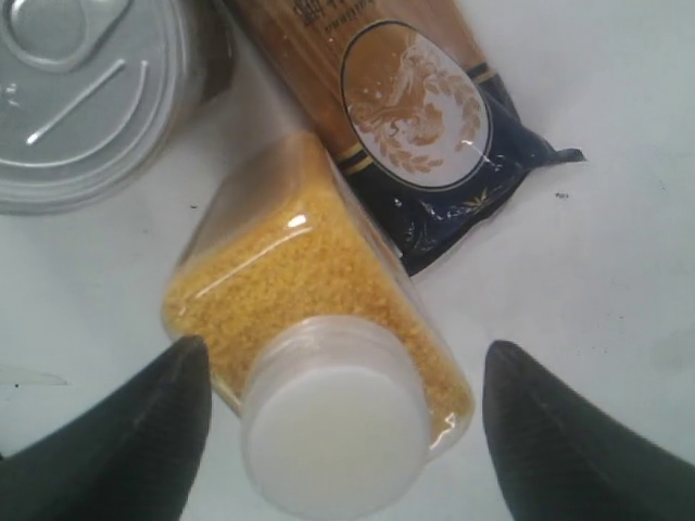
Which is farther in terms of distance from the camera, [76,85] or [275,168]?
[275,168]

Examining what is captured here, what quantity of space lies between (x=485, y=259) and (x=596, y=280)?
0.065 metres

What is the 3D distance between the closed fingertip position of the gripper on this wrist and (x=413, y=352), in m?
0.028

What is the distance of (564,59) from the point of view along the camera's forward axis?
257 mm

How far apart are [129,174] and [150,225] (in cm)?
13.6

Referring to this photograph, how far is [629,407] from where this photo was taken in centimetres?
32.4

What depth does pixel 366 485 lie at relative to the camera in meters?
0.117

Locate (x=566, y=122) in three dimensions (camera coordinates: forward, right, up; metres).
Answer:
(0.266, 0.110, 0.053)

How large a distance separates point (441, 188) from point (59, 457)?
0.184 meters

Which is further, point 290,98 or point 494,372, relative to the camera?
point 290,98

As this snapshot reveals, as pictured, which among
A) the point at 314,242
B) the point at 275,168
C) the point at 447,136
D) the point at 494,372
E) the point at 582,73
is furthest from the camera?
the point at 582,73

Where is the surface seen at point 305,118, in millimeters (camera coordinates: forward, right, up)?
(244, -17, 51)

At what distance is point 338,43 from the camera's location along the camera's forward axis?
20.4 cm

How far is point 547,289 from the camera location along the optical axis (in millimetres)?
294

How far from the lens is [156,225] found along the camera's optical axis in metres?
0.261

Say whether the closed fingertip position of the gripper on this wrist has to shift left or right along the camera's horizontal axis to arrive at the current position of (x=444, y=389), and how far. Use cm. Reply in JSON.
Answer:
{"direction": "right", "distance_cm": 2.8}

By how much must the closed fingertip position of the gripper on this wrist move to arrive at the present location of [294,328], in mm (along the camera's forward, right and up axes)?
(5, -11, 11)

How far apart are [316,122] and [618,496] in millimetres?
186

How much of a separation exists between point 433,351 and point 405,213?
0.329 feet

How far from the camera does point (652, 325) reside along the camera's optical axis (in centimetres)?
30.8

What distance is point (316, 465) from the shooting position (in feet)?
0.377

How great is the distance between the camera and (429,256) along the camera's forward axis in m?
0.253

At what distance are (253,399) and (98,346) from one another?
0.195 metres

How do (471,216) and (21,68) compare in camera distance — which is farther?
(471,216)

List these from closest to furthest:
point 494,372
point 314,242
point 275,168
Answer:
point 494,372
point 314,242
point 275,168

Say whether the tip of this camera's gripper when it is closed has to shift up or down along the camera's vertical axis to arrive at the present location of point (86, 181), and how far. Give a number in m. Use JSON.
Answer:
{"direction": "up", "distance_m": 0.046}

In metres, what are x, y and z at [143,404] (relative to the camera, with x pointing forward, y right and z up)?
(0.088, -0.032, -0.028)
